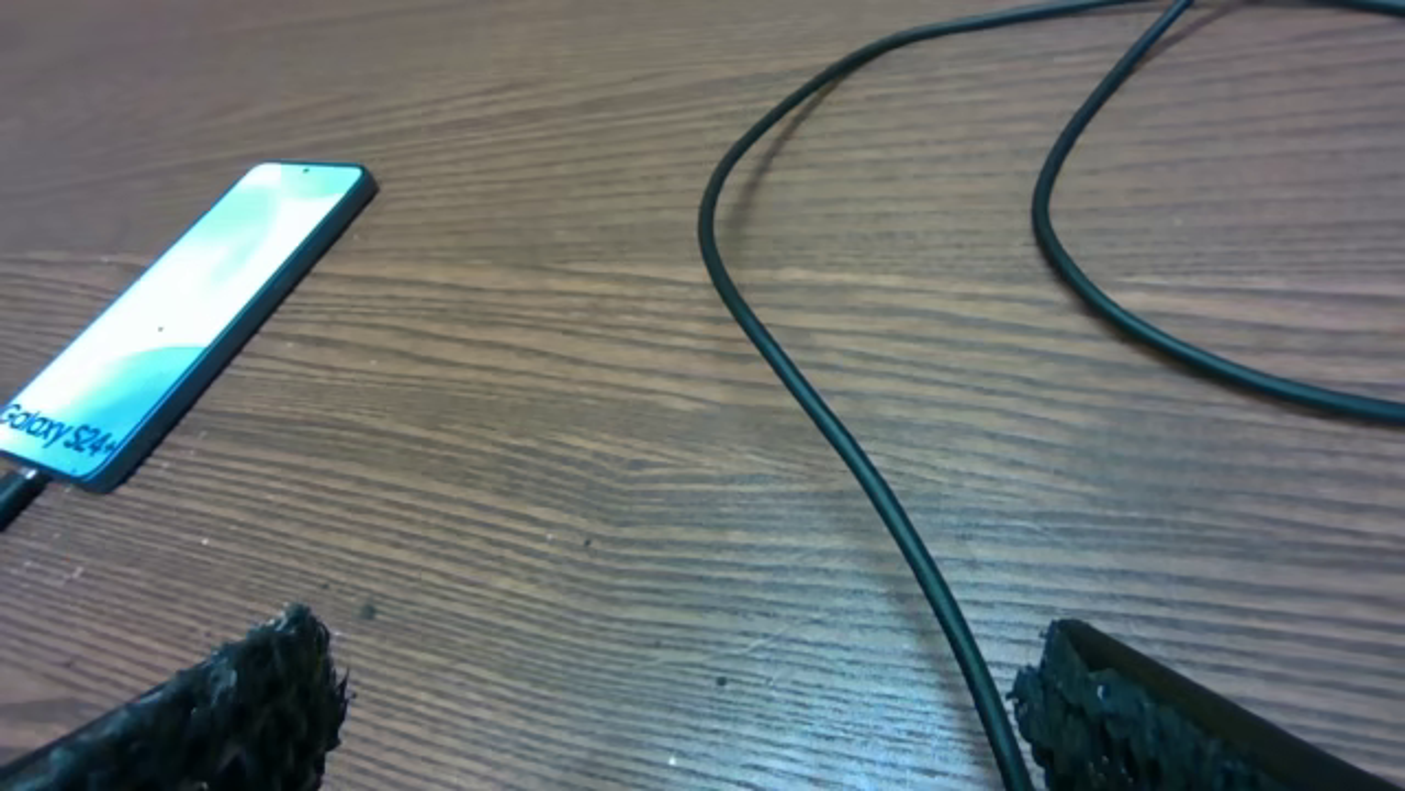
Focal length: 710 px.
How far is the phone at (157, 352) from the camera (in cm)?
25.4
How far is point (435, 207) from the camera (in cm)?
28.8
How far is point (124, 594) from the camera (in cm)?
20.5
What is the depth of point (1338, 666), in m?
0.13
